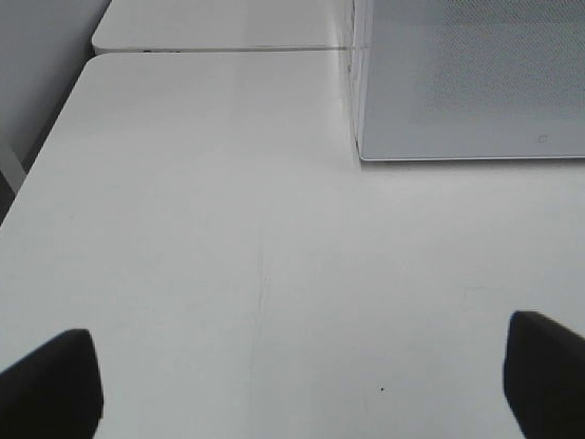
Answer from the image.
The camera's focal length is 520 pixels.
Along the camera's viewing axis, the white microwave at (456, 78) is 47 cm out.
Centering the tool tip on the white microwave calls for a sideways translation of 14 cm to the right.
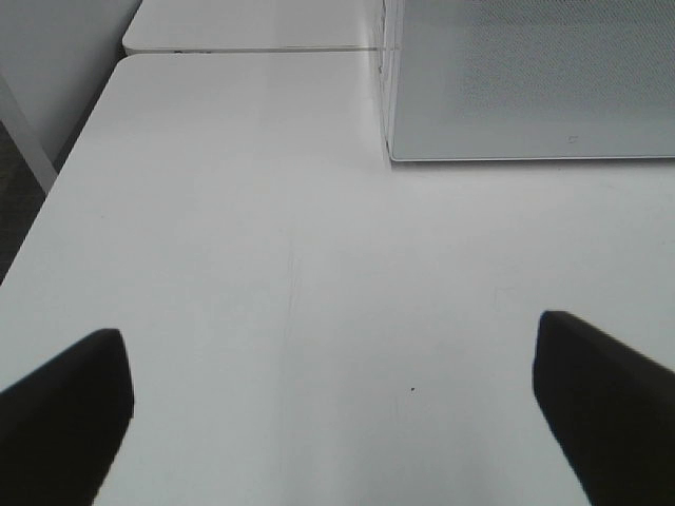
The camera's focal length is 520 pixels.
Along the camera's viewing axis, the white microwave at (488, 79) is 46 cm out.
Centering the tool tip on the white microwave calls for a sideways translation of 14 cm to the right.
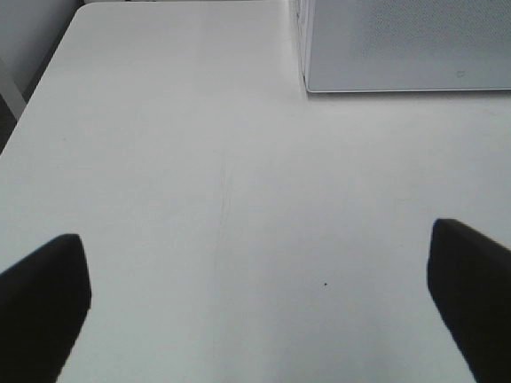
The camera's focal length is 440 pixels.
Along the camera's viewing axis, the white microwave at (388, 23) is 47 cm out.
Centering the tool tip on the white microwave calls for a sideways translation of 14 cm to the right.
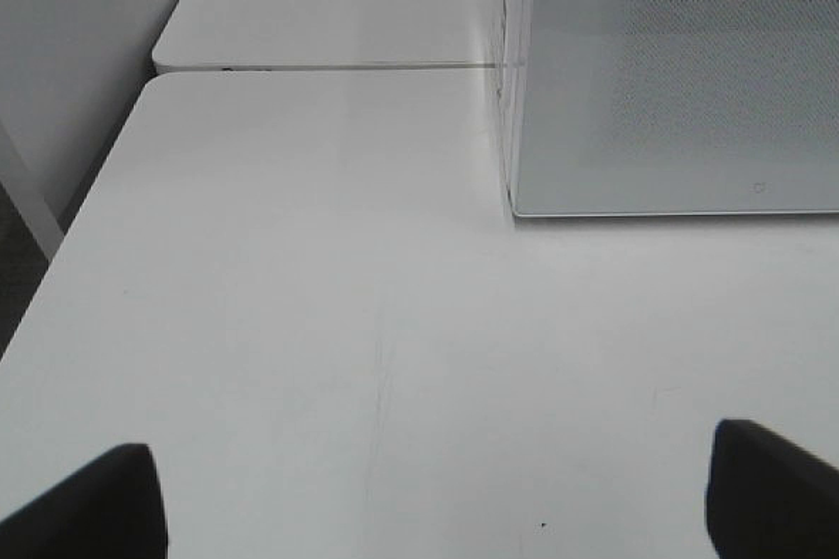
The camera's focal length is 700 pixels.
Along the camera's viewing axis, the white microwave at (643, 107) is 46 cm out.
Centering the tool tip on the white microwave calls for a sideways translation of 14 cm to the right.
